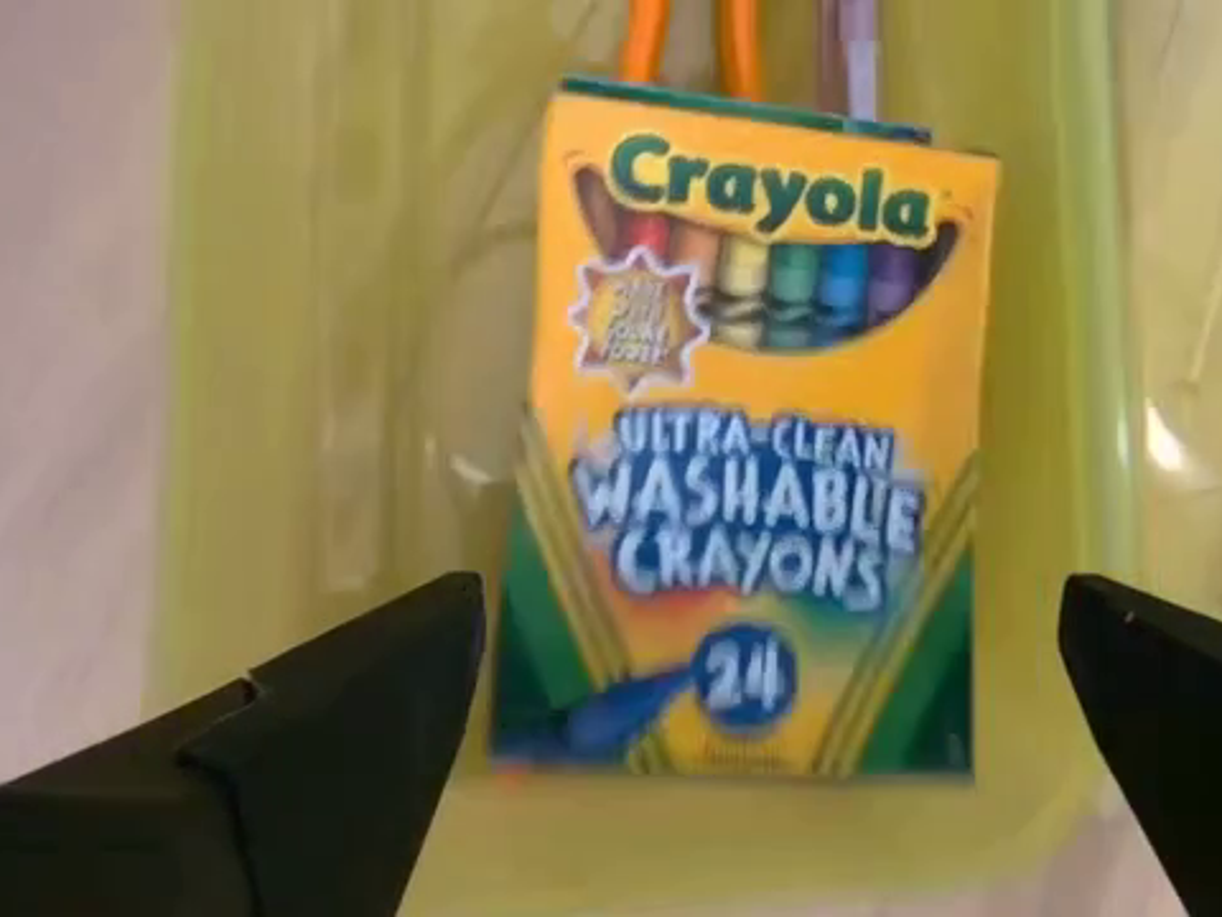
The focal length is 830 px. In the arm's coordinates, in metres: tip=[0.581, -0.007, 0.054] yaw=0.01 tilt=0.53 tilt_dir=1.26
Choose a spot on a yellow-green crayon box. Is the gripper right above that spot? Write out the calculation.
Yellow-green crayon box: at (737, 635)
Spot straight below the gripper: (756, 600)
Offset right in the picture ≈ -0.002 m
Offset up in the picture ≈ -0.006 m
Picture right, in the arm's axes = (cos(yaw), sin(yaw)) = (cos(0.01), sin(0.01)) = (1.000, 0.010)
Picture up, in the arm's axes = (-sin(yaw), cos(yaw)) = (-0.010, 1.000)
Move = offset right × picture right + offset up × picture up = -0.002 × (1.000, 0.010) + (-0.006) × (-0.010, 1.000) = (-0.002, -0.006) m
Target = tip + move = (0.581, -0.007) + (-0.002, -0.006) = (0.579, -0.013) m
Distance to move = √((-0.002)² + (-0.006)²) = 0.006 m
Lined up (within 0.02 m)? 0.006 < 0.02, so yes
